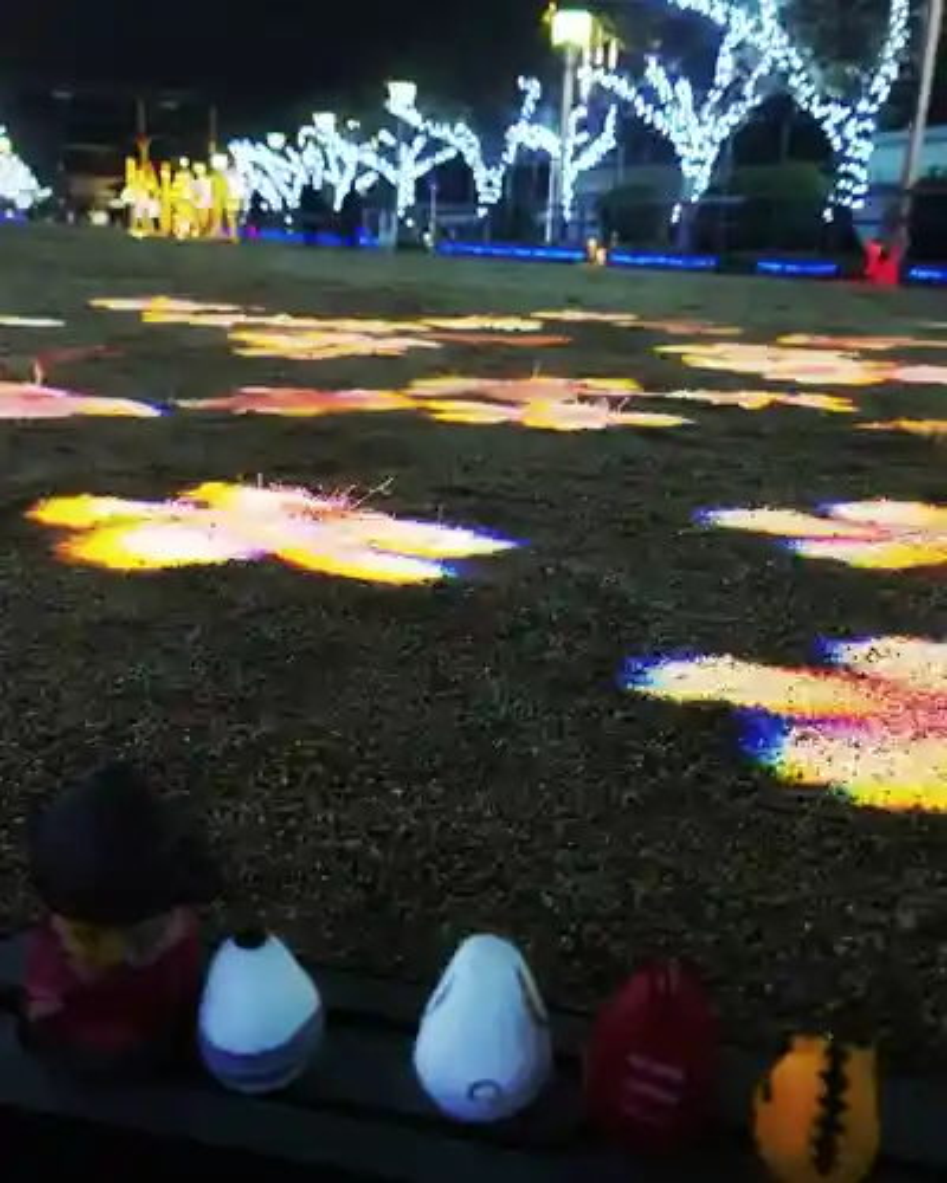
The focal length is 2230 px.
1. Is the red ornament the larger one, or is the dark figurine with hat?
dark figurine with hat
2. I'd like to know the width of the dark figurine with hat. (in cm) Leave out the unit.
4.6
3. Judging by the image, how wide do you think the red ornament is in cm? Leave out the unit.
3.6
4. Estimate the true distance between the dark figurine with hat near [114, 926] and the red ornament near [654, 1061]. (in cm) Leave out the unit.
15.5
